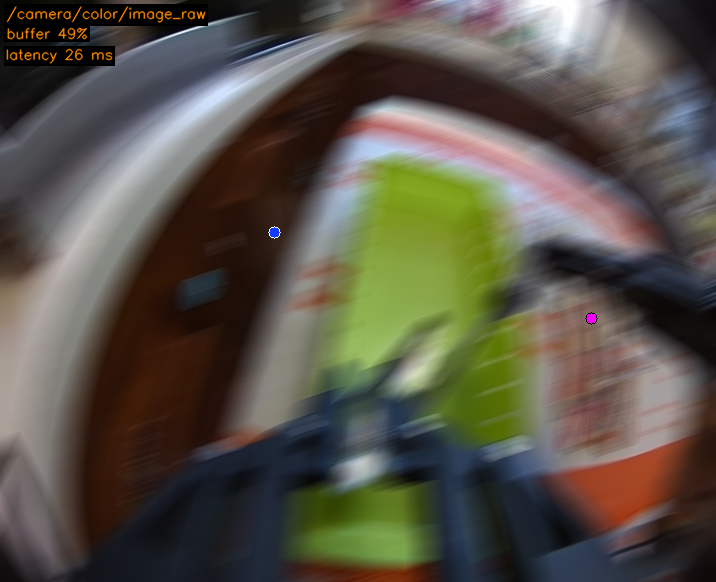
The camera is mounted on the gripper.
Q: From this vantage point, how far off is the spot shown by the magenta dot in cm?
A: 22.4 cm
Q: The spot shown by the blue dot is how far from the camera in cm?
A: 49.4 cm
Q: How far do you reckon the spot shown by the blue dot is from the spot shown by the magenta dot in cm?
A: 51.9 cm
